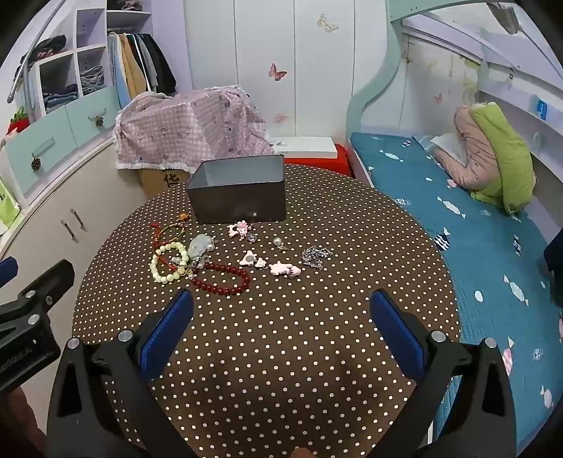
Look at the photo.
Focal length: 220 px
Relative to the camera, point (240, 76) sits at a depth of 1206 mm.
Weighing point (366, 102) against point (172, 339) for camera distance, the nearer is point (172, 339).
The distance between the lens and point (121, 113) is 760 mm.
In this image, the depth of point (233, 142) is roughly 1191 mm.
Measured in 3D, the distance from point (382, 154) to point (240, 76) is 1070 mm.
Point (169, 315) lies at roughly 81 mm from the camera.
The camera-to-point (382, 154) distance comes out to 1143 mm.
